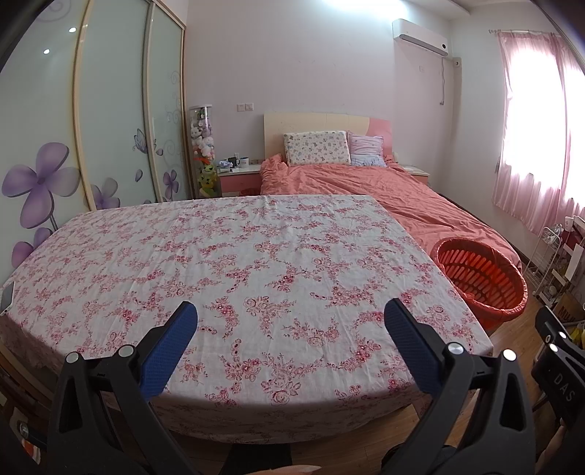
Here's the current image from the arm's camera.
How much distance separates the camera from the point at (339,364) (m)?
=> 0.22 metres
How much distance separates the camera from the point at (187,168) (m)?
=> 2.28 metres
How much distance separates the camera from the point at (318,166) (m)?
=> 2.07 metres
